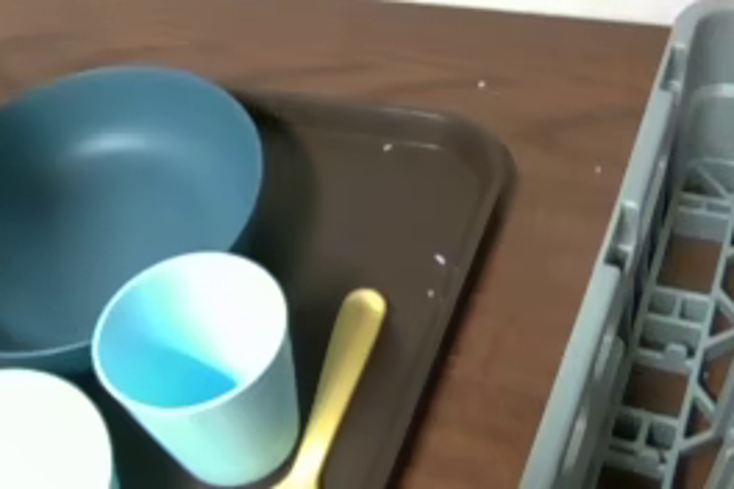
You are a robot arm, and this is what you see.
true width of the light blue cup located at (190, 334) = 9.6 cm
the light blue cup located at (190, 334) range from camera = 38.9 cm
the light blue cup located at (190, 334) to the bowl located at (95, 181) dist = 18.4 cm
